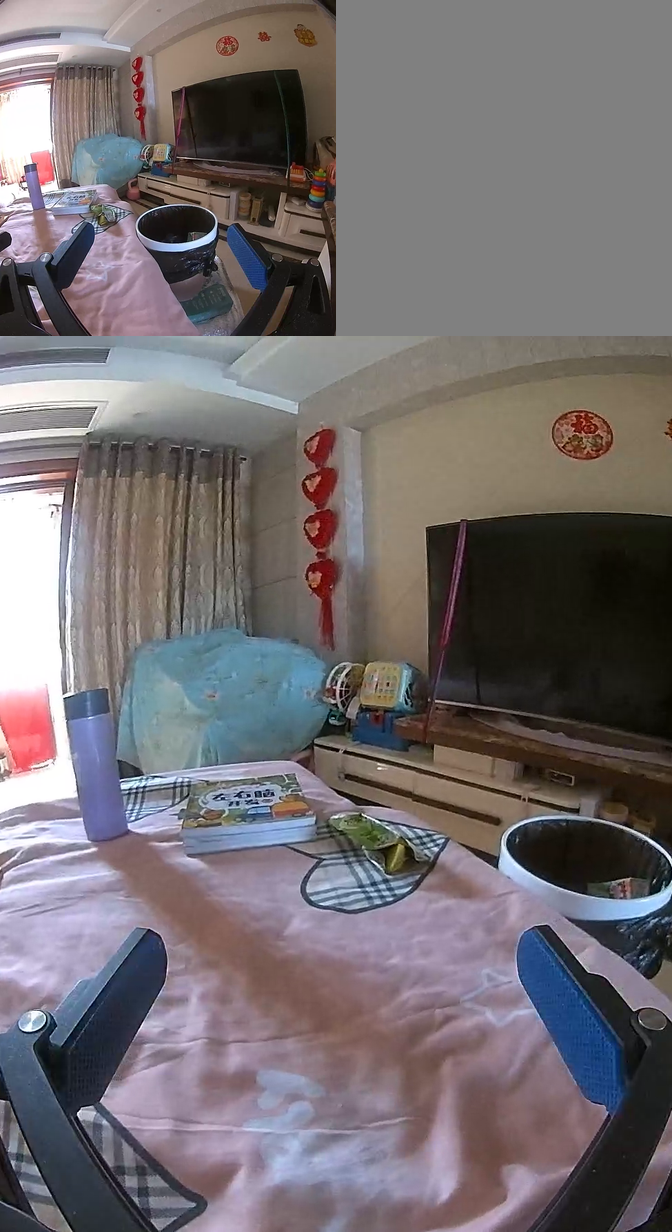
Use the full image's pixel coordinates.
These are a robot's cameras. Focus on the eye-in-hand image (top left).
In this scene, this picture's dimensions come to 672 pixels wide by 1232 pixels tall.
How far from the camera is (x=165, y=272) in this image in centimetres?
27.0

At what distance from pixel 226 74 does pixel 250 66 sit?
0.224 m

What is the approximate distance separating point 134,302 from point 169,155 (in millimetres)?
1446

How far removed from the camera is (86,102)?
6.511 ft

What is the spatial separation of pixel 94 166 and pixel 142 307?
1687 millimetres

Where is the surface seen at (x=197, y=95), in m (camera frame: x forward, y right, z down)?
(1.256, 0.257, -0.626)

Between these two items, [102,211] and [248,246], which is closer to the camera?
[248,246]

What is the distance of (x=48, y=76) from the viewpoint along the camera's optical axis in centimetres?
157.0

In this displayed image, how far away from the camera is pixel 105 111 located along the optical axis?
222.7 centimetres

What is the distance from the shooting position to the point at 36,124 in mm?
1941

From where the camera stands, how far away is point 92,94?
203.1cm

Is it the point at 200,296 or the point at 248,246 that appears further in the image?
the point at 200,296

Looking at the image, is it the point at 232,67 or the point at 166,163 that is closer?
the point at 232,67

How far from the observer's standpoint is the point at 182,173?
1.297m

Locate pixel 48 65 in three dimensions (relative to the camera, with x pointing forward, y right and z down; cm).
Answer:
(149.8, -174.9, -160.1)

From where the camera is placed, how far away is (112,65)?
6.973 ft

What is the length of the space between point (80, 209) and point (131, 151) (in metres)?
1.401

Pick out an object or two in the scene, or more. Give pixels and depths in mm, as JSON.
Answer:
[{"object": "green mat", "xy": [207, 303], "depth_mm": 296}]
